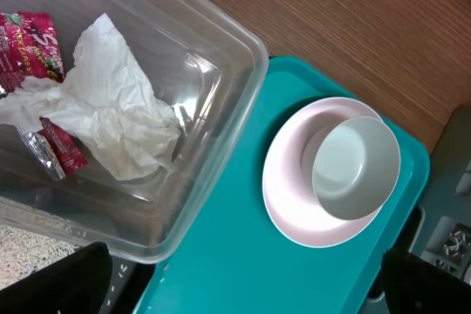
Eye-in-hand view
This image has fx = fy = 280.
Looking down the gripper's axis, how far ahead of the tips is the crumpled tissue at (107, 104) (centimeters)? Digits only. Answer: 16.7
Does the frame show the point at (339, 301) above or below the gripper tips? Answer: below
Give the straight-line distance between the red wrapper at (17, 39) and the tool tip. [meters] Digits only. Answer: 0.254
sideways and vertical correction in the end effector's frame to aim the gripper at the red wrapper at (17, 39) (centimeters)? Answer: left by 18.2, then up by 5.9
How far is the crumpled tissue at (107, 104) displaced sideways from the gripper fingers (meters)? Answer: left by 0.120
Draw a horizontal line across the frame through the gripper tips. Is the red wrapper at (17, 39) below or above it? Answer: above
